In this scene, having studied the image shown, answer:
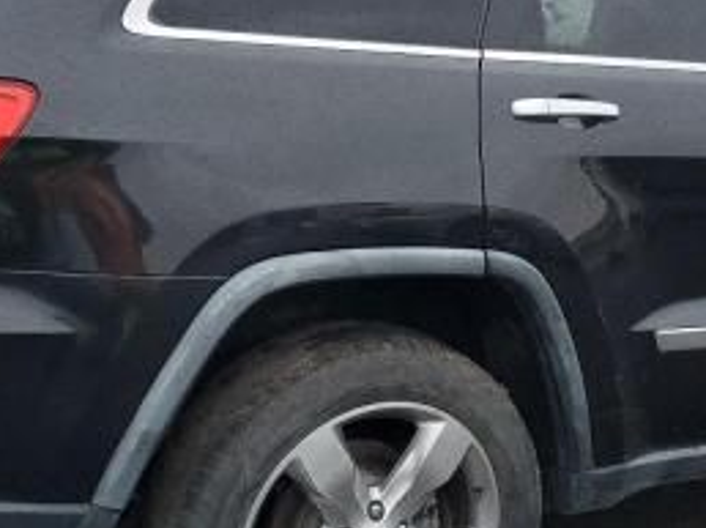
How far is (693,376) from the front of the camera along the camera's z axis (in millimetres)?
3098

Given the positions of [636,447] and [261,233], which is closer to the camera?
[261,233]

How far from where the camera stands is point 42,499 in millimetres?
2611

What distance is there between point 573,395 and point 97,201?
1077 millimetres

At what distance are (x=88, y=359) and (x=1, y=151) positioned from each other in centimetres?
39

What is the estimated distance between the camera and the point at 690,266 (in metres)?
3.03

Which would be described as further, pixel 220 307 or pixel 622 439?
pixel 622 439

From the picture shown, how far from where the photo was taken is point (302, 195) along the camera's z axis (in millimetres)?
2614

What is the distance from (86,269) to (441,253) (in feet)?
2.18

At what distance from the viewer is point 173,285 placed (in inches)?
100

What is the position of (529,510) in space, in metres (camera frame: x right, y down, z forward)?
(0.37, 0.52, 2.95)

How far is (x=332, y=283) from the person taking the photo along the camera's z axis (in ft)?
9.08

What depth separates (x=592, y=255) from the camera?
9.50 feet

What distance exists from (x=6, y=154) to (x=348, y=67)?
0.65 m

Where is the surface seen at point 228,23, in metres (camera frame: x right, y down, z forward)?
(-0.23, -0.44, 2.65)

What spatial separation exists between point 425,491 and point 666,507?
4.83 feet

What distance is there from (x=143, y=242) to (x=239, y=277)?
18 centimetres

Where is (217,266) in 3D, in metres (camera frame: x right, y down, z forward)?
(-0.24, 0.00, 2.58)

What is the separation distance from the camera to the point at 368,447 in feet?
9.49

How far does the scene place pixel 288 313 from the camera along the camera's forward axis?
9.14 feet

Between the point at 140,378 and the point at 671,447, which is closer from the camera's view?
the point at 140,378
